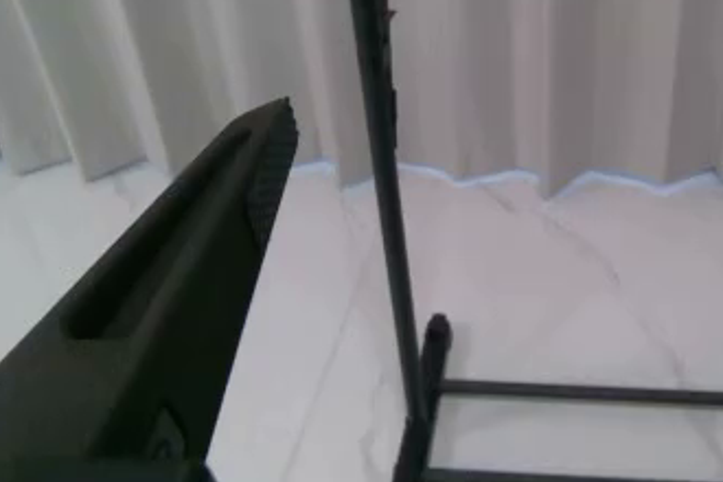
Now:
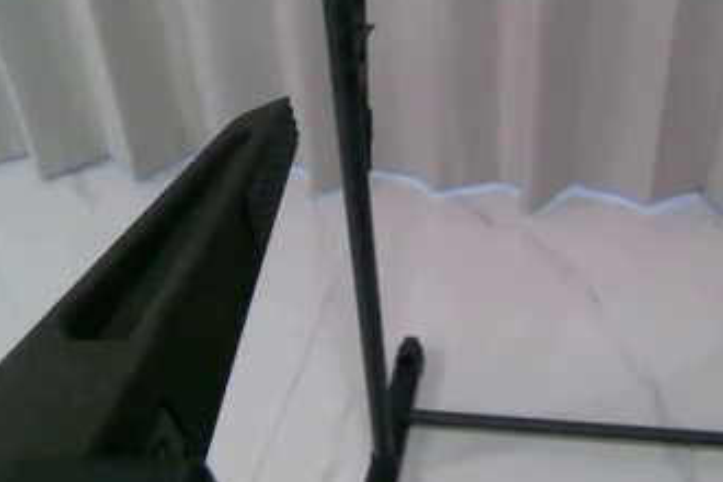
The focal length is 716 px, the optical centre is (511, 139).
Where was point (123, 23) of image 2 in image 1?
[156, 29]
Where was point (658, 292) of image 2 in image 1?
[674, 267]
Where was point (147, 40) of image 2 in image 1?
[179, 45]
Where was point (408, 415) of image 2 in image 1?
[439, 384]
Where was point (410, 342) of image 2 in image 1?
[438, 319]
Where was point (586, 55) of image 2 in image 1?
[596, 43]
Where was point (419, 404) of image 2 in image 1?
[449, 374]
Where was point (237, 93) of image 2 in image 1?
[265, 92]
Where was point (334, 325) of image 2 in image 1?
[365, 306]
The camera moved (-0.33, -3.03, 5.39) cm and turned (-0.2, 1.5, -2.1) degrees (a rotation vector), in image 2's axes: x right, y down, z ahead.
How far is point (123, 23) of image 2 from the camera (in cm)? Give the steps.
In image 1: (156, 29)
Lens distortion: small
Corrected for the turn = (156, 29) rotated by (0.2, -1.5, 2.1) degrees = (137, 11)
Disparity in x = 137 - 123 = 14 px
Pixels from centre = 137 - 511 = -374 px
Depth = (focal length * move right - pixels from centre * move ahead) / disparity = (716 * (-0.33) - (-374) * 5.39) / 14 = (-236.28 - (-2015.86)) / 14 = 1779.58 / 14 = 127.1 cm
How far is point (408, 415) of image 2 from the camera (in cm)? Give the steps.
In image 1: (439, 384)
Lens distortion: small
Corrected for the turn = (439, 384) rotated by (0.2, -1.5, 2.1) degrees = (411, 379)
Disparity in y = 379 - 415 = -36 px
Pixels from centre = 379 - 139 = 240 px
Depth = (focal length * move down - pixels from centre * move ahead) / disparity = (716 * (-3.03) - 240 * 5.39) / (-36) = (-2169.48 - 1293.6) / (-36) = -3463.08 / (-36) = 96.2 cm
